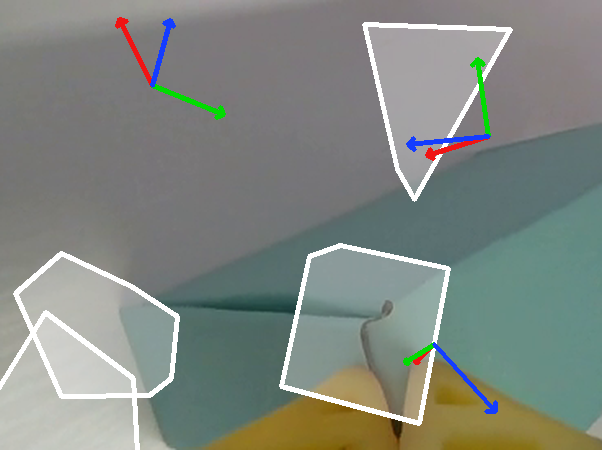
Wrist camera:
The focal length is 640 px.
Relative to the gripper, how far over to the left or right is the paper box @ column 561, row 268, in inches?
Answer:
1.3 to the right
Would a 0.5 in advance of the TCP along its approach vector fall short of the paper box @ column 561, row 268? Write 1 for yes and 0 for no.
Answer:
1
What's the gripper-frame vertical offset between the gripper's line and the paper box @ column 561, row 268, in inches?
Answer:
0.1 up
